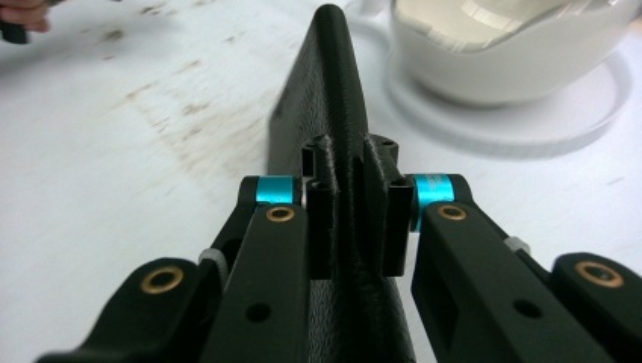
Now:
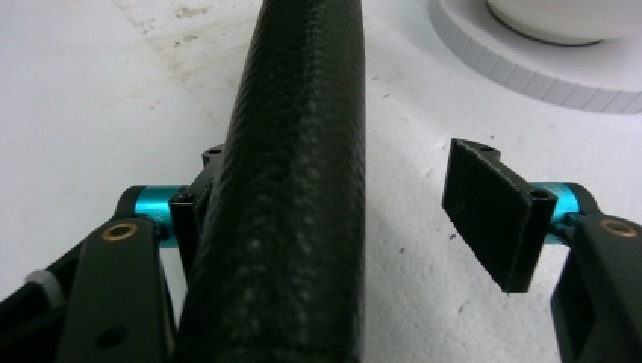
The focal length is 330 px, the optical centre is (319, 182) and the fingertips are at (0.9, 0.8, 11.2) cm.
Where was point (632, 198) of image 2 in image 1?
[544, 233]
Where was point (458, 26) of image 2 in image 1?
[402, 99]
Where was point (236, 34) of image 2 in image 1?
[230, 123]
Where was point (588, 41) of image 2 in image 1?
[497, 106]
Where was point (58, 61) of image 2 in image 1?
[98, 162]
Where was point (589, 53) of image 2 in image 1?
[502, 115]
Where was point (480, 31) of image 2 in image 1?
[419, 102]
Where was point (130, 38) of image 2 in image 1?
[150, 137]
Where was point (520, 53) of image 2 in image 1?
[449, 117]
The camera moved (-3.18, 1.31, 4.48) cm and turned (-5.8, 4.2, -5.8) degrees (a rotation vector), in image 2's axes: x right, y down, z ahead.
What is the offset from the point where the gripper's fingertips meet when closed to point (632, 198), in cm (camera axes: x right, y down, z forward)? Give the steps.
In image 1: (544, 233)
Lens distortion: small
With the camera's turn undone = (544, 233) rotated by (5.8, -4.2, 5.8) degrees = (503, 218)
Disparity in x = 503 - 632 = -129 px
Pixels from centre = 503 - 319 = 184 px
Depth = (focal length * move right - pixels from centre * move ahead) / disparity = (330 * (-3.18) - 184 * 4.48) / (-129) = (-1049.4 - 824.32) / (-129) = -1873.72 / (-129) = 14.5 cm
Right of the camera = (x - centre x) * depth / focal length = (632 - 319) * 14.5 / 330 = 13.8 cm
Down from the camera = (y - centre y) * depth / focal length = (198 - 182) * 14.5 / 330 = 0.7 cm
Offset = (right, down, depth) - fingertips = (13.8, 0.7, 14.5) - (0.9, 0.8, 11.2) = (12.9, -0.1, 3.3) cm
Would the fingertips close on that exact spot? no
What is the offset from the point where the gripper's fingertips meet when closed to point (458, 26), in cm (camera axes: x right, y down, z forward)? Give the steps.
In image 1: (402, 99)
Lens distortion: small
With the camera's turn undone = (402, 99) rotated by (5.8, -4.2, 5.8) degrees = (389, 72)
Disparity in x = 389 - 458 = -69 px
Pixels from centre = 389 - 319 = 70 px
Depth = (focal length * move right - pixels from centre * move ahead) / disparity = (330 * (-3.18) - 70 * 4.48) / (-69) = (-1049.4 - 313.6) / (-69) = -1363 / (-69) = 19.8 cm
Right of the camera = (x - centre x) * depth / focal length = (458 - 319) * 19.8 / 330 = 8.3 cm
Down from the camera = (y - centre y) * depth / focal length = (26 - 182) * 19.8 / 330 = -9.4 cm
Offset = (right, down, depth) - fingertips = (8.3, -9.4, 19.8) - (0.9, 0.8, 11.2) = (7.4, -10.2, 8.6) cm
Would the fingertips close on that exact spot? no
